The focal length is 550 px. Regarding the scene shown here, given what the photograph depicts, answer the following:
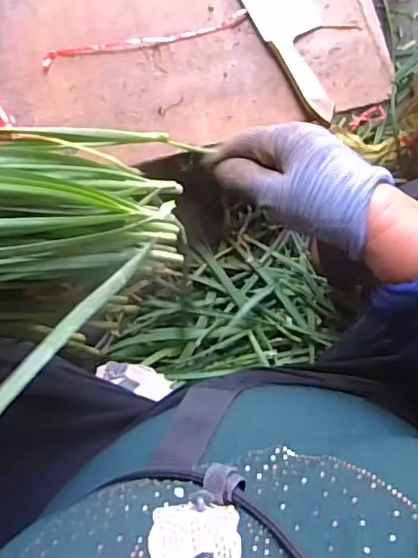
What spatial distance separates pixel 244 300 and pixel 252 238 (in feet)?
0.303

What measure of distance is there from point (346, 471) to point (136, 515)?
3.92 inches

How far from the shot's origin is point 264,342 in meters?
0.730

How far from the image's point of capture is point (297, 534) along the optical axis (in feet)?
0.809

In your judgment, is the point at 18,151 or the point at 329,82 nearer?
the point at 18,151

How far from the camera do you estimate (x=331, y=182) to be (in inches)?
13.69

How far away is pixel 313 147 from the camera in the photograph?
35.6 centimetres

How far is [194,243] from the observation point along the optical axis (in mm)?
751

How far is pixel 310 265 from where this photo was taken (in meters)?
0.763

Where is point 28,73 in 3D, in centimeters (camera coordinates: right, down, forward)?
(-20.1, -23.4, 63.0)

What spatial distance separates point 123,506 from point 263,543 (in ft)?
0.242

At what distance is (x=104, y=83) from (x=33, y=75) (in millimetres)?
79

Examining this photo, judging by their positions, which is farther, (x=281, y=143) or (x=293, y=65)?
(x=293, y=65)

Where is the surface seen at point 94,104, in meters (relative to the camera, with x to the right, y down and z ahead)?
(-0.127, -0.197, 0.624)

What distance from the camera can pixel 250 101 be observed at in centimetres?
61.2

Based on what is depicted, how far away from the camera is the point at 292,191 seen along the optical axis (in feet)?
1.171

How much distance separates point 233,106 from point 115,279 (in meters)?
0.370

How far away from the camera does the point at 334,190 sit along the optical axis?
1.137 feet

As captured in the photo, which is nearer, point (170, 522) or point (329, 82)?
point (170, 522)

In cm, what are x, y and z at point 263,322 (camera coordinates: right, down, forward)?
(7.2, 5.4, 73.0)

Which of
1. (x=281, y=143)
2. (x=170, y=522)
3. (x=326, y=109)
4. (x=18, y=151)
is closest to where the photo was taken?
(x=170, y=522)

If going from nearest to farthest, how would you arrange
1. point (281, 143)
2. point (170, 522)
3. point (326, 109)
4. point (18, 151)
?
point (170, 522)
point (18, 151)
point (281, 143)
point (326, 109)

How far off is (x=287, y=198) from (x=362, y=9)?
1.257 feet
